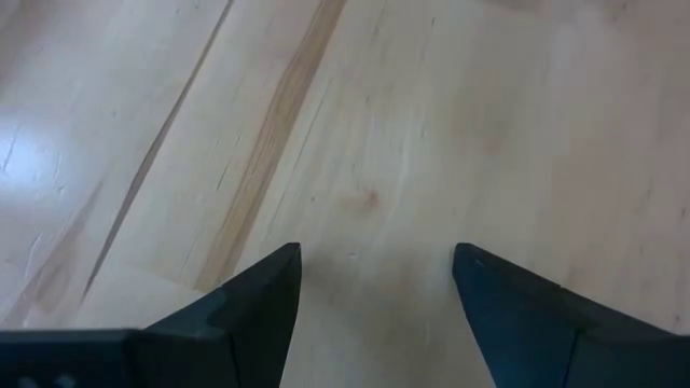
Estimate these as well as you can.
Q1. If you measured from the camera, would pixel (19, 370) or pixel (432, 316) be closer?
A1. Pixel (19, 370)

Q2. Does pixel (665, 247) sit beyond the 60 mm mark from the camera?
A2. Yes

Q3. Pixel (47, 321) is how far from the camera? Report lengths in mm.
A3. 107 mm

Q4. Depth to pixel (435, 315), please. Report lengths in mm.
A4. 101 mm

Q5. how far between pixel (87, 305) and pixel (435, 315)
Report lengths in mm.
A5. 106 mm

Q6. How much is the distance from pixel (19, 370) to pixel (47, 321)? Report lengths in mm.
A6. 95 mm

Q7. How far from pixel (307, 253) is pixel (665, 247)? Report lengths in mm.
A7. 106 mm

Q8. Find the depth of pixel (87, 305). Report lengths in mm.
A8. 107 mm

